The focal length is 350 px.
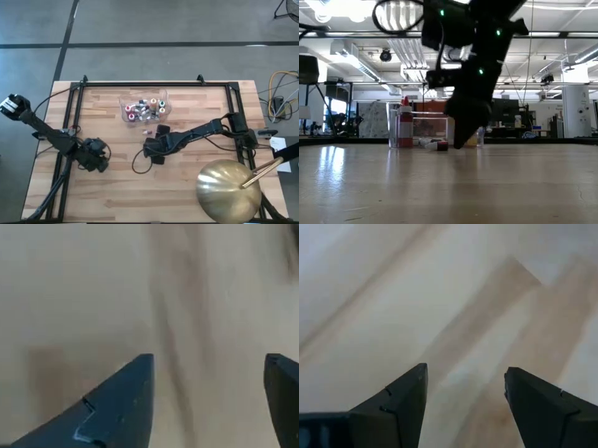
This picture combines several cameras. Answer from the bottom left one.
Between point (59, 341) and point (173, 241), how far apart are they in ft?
0.169

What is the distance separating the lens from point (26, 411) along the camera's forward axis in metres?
0.114

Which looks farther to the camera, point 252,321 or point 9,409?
point 252,321

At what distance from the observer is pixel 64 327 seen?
0.381 ft

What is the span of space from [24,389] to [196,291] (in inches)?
2.57

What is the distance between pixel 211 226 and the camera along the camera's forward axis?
12.8 cm

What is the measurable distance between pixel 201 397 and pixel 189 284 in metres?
0.041

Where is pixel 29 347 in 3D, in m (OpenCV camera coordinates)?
(-0.037, 0.003, 0.114)

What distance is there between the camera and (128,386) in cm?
8.4

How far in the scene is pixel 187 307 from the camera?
0.127 metres

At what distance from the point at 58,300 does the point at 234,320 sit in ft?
0.208

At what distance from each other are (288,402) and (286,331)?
0.057 meters

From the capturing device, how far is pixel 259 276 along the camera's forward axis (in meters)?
0.134

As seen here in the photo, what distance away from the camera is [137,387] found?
0.083m

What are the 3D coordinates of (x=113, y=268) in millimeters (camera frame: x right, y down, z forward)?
(-12, -23, 119)

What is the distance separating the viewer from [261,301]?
0.442 feet

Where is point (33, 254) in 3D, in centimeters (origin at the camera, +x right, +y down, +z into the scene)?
(-3.6, -2.5, 11.3)

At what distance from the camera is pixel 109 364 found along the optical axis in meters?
0.120

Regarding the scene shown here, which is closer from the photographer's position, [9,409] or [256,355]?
[9,409]
